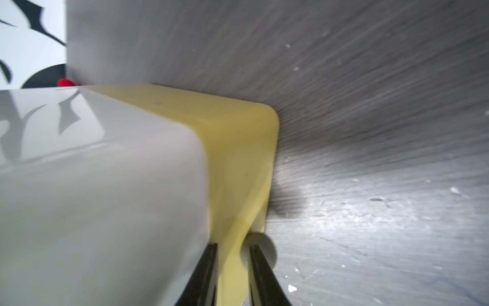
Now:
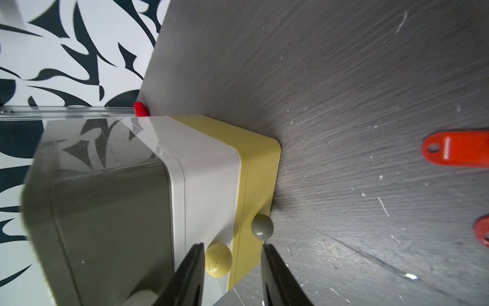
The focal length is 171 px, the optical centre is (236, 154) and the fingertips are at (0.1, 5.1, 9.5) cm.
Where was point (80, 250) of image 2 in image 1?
out of view
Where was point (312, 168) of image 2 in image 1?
[339, 148]
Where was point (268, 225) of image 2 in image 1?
[268, 249]
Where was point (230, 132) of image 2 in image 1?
[184, 100]
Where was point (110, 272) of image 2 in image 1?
out of view
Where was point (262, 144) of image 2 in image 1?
[243, 115]
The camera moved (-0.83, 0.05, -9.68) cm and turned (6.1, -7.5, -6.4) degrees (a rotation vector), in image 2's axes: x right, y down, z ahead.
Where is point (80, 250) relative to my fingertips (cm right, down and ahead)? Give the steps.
Same point in image 1: out of view, so can't triangulate
Estimated depth ≈ 9.3 cm
Right of the camera ≈ -8.5 cm
Down from the camera ≈ 4.9 cm
Offset = (right, down, depth) − fingertips = (-8.5, 4.9, 9.3) − (0.1, 5.1, 9.5) = (-8.6, -0.2, -0.2) cm
Between the fingers? no
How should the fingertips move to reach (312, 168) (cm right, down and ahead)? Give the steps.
Same point in image 1: (339, 148)
Lens distortion: small
With the camera's turn undone = (339, 148) rotated by (-6.1, 7.5, 6.4) degrees = (372, 181)
Disparity in x = 372 − 312 = 60 px
Pixels from centre = 372 − 236 = 136 px
Depth = (focal length × move right − pixels from centre × move ahead) / disparity = (171 × (-0.83) − 136 × (-9.68)) / 60 = (-141.93 − (-1316.48)) / 60 = 1174.55 / 60 = 19.6 cm
Right of the camera = (x − centre x) × depth / focal length = (312 − 236) × 19.6 / 171 = 8.7 cm
Down from the camera = (y − centre y) × depth / focal length = (168 − 154) × 19.6 / 171 = 1.6 cm
Offset = (right, down, depth) − fingertips = (8.7, 1.6, 19.6) − (0.1, 5.1, 9.5) = (8.6, -3.5, 10.1) cm
Between the fingers? no
